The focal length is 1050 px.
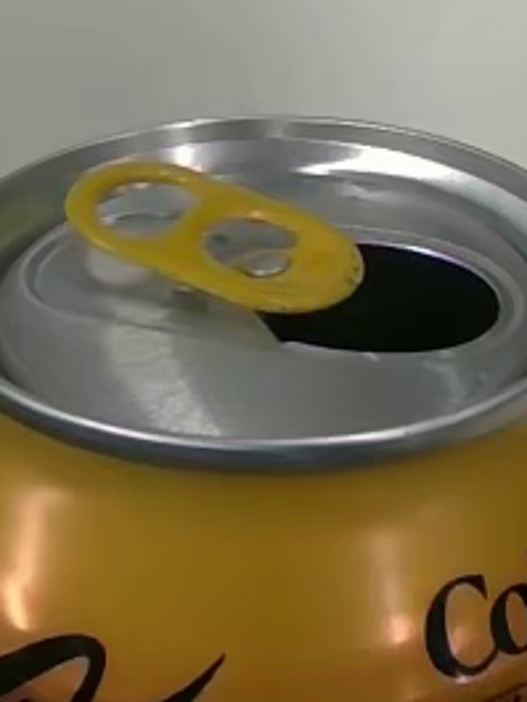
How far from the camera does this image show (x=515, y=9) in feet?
1.31

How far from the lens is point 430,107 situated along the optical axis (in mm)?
395

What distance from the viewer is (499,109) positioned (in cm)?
38.6

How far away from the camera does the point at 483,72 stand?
39.3 cm

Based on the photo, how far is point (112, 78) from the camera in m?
0.44

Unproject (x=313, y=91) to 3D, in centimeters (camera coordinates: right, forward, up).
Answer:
(2.0, 41.1, 10.5)

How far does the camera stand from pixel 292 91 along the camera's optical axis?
1.359 feet

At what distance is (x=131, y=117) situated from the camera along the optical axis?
434mm

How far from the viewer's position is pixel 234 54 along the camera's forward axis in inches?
16.89

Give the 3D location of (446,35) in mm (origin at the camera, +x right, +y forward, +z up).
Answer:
(73, 403, 125)

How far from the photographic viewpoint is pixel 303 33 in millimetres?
423
